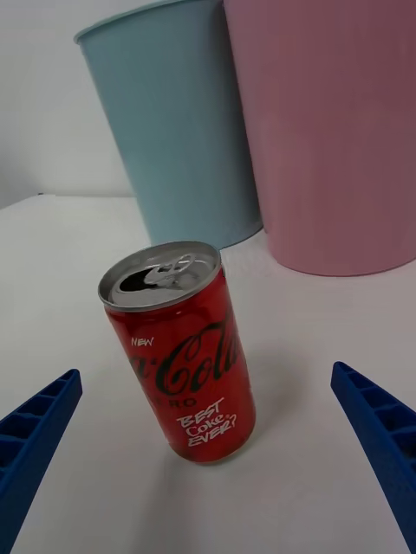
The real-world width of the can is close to 5 centimetres.
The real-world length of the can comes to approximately 11 centimetres.
